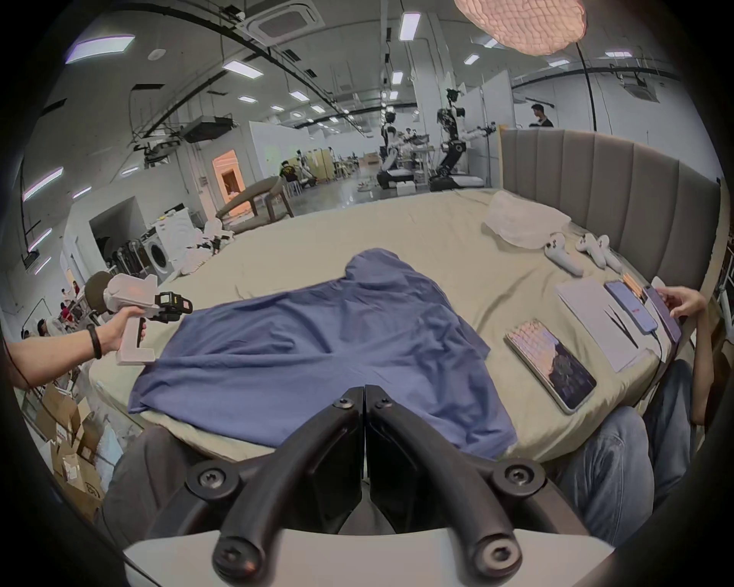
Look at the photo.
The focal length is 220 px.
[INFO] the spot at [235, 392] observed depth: 26.2 cm.
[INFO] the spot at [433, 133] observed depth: 448.1 cm.
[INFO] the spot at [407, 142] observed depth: 338.7 cm.
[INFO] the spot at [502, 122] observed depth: 176.1 cm.
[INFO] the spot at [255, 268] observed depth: 63.6 cm.
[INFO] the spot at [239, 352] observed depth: 33.0 cm.
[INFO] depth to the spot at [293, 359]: 29.3 cm.
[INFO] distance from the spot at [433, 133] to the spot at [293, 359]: 625.8 cm.
